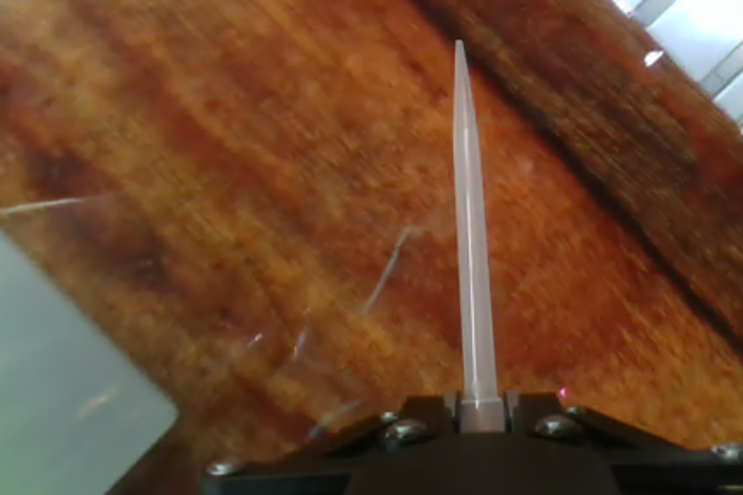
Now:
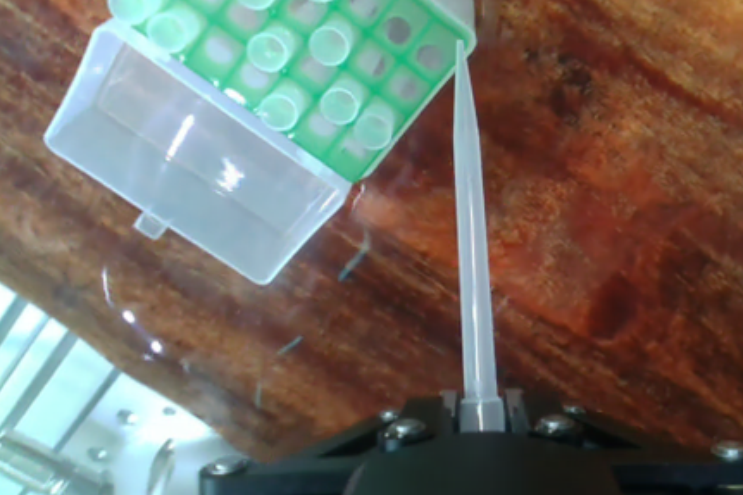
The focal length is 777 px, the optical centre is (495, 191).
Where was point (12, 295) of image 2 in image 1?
out of view
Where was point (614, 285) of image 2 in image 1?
out of view
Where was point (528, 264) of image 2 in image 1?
out of view
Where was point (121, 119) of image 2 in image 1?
out of view
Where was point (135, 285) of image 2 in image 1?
out of view
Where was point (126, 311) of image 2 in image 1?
out of view
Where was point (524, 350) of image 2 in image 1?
out of view
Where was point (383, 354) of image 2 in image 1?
out of view
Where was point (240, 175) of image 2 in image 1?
out of view
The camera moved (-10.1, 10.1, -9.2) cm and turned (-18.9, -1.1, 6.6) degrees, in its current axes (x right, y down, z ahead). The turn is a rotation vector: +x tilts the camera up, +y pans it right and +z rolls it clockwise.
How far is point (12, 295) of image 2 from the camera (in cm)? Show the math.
In image 1: out of view, so can't triangulate
Depth by eye: about 50.2 cm
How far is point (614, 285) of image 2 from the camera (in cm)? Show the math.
In image 1: out of view, so can't triangulate
Depth by eye: about 50.2 cm
